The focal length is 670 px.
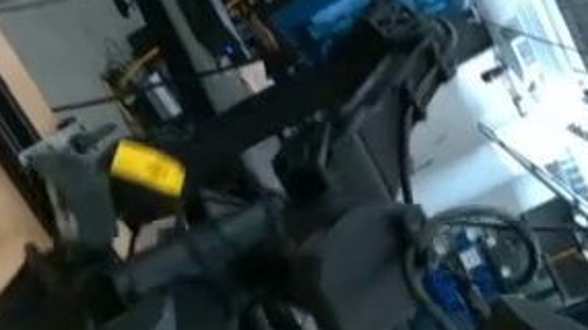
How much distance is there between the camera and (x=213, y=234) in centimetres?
33.2

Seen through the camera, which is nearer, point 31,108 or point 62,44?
point 31,108

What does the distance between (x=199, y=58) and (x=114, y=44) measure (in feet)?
9.406

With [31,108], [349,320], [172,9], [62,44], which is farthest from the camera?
[62,44]

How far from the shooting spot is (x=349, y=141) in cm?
38.6

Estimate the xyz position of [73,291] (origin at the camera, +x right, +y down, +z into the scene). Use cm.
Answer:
(-9.8, 5.6, 29.0)

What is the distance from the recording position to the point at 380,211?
0.308 m

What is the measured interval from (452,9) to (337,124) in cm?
117.9

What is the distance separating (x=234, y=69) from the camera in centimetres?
114.0

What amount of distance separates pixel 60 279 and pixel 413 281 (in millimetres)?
162

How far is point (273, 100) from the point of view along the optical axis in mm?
656

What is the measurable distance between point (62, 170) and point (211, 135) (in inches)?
14.77

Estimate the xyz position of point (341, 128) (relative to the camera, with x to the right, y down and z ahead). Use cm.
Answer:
(2.7, -2.1, 39.6)

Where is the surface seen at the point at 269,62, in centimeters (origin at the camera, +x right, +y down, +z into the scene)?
(-4.3, -17.1, 113.8)

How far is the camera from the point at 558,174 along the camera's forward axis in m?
4.680

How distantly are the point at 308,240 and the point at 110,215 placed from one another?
89mm

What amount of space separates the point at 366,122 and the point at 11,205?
0.394 m

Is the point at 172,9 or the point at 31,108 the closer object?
the point at 31,108

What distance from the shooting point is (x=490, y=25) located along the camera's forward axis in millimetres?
4944

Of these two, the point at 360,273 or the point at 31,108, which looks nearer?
the point at 360,273

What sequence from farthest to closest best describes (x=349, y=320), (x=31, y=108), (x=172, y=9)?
(x=172, y=9) > (x=31, y=108) > (x=349, y=320)

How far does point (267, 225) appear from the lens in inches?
13.45

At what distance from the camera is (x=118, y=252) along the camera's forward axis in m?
0.312
